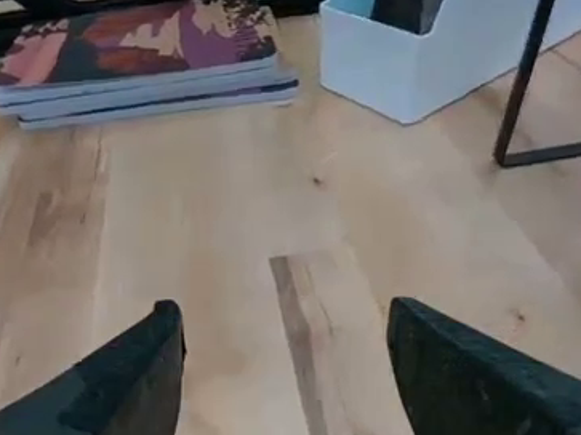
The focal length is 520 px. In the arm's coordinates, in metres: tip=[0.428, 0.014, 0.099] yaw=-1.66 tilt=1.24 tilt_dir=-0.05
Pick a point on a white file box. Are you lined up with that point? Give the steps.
White file box: at (476, 11)
Spot straight below the gripper: below the image
Gap right in the image ≈ 0.139 m
Gap up in the image ≈ 0.276 m
Image right, in the arm's axes = (cos(yaw), sin(yaw)) = (cos(-1.66), sin(-1.66)) = (-0.089, -0.996)
Image up, in the arm's axes = (-sin(yaw), cos(yaw)) = (0.996, -0.089)
Move = gap right × image right + gap up × image up = 0.139 × (-0.089, -0.996) + 0.276 × (0.996, -0.089) = (0.263, -0.163) m
Target = tip + move = (0.428, 0.014) + (0.263, -0.163) = (0.691, -0.149) m
Length of the move = √(0.263² + (-0.163)²) = 0.309 m
Lined up (within 0.02 m)? 0.309 ≥ 0.02, so no
